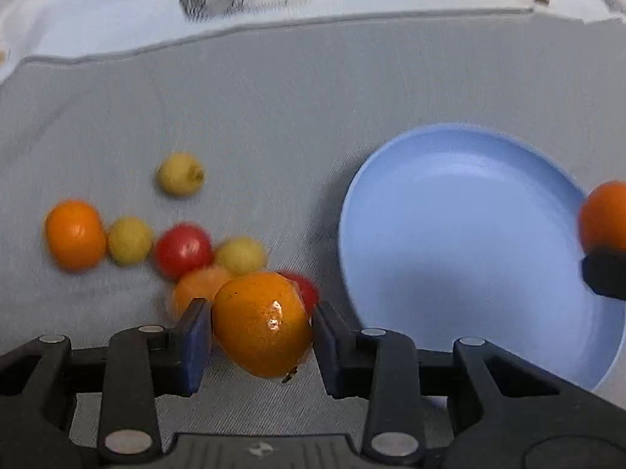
Q1. To slide the red fruit located at x=183, y=249 to the nearest side edge of the photo, which way should it move, right or left?
A1. left

Q2. In the camera's image, would moving the orange located at x=261, y=325 straight to the right head it toward the yellow fruit located at x=129, y=237?
A2. no

Q3. To help a person at the camera spot the yellow fruit located at x=129, y=237, should I tell them it's left or right of the orange located at x=261, y=325?
A3. left

